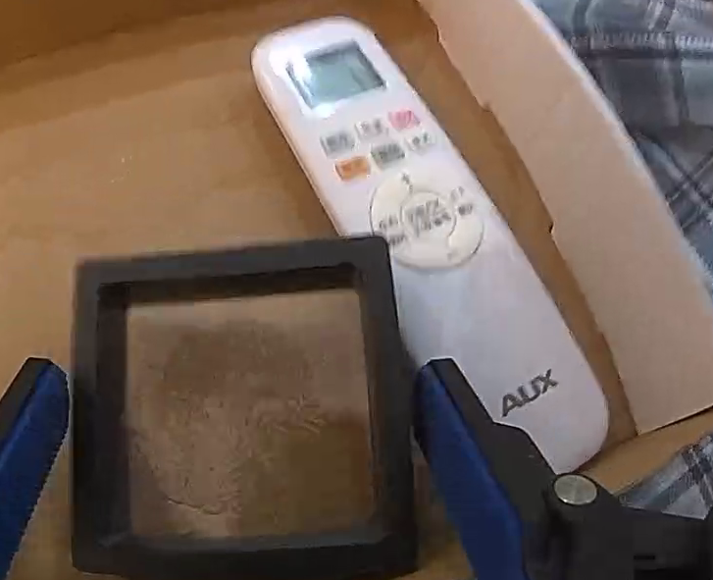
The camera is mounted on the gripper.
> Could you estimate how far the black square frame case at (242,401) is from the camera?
That's 117 mm.
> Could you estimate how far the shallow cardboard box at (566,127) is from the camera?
That's 152 mm.
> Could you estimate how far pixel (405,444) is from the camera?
That's 105 mm.
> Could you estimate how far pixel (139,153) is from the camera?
That's 162 mm.
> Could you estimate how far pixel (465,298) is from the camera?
That's 143 mm.
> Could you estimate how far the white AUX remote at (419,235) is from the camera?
That's 147 mm.
